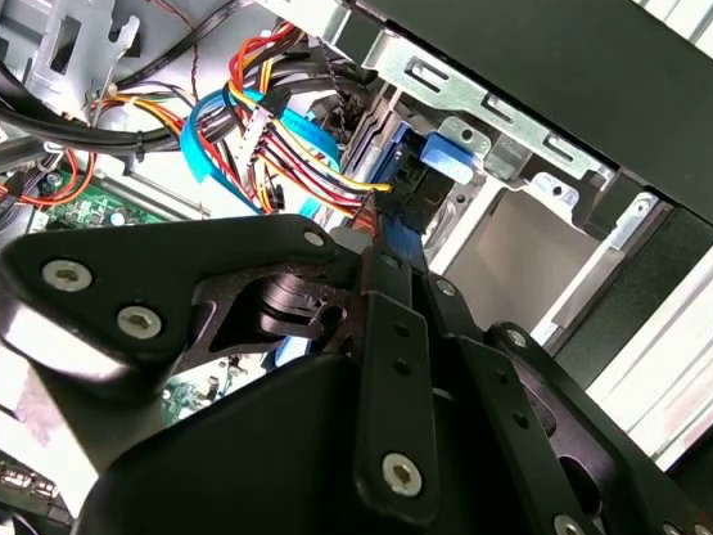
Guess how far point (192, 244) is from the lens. Its depth is about 9.0 centimeters.
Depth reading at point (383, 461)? It's about 6.5 centimeters away.
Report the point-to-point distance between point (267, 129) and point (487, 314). Straight line: 15.9 centimeters.
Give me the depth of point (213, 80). Roughly 29.5 centimeters.
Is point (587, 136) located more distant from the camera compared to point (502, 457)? yes
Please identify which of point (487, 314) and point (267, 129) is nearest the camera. The nearer one is point (267, 129).
